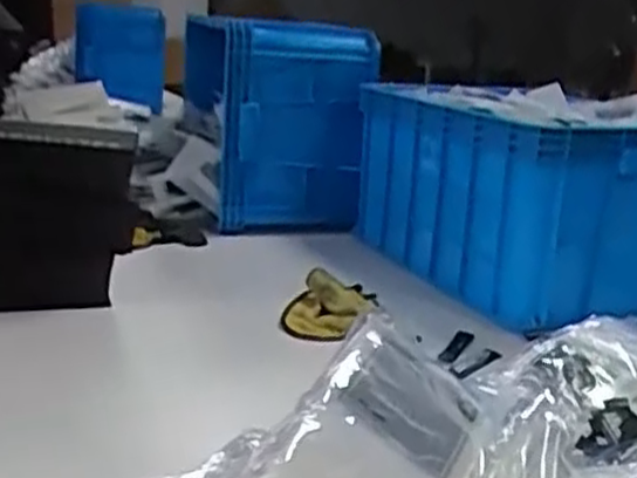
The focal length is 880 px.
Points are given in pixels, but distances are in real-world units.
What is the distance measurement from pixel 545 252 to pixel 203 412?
22.53 inches

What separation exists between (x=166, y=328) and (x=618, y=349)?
2.091ft

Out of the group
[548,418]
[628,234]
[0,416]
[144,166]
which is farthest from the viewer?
[144,166]

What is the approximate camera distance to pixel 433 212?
4.984ft

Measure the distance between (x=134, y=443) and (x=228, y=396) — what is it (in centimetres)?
15.1

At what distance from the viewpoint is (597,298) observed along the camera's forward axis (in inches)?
52.75

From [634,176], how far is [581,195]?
93mm

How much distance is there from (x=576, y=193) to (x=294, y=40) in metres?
0.596

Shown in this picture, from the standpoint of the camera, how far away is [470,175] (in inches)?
56.68

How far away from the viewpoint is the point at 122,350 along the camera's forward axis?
131.1 cm

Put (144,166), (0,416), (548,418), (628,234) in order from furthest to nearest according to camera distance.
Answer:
(144,166)
(628,234)
(0,416)
(548,418)

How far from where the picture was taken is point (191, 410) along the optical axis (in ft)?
4.284

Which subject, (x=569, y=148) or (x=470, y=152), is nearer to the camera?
(x=569, y=148)

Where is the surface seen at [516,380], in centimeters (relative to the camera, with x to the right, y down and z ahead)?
(22.2, 15.8, 97.4)

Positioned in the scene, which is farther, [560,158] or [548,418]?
[560,158]

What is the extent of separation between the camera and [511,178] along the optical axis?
4.349 ft

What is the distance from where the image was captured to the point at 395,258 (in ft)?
5.289

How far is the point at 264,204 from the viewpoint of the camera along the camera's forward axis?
73.24 inches

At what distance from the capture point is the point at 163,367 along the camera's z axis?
4.272 ft

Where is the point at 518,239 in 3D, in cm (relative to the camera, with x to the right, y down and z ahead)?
(31.2, 0.1, 136.0)

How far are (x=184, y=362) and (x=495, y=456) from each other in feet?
2.576

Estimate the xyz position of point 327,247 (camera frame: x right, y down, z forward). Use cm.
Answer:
(1.8, 1.8, 176.0)

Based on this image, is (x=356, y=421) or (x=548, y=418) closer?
(x=356, y=421)
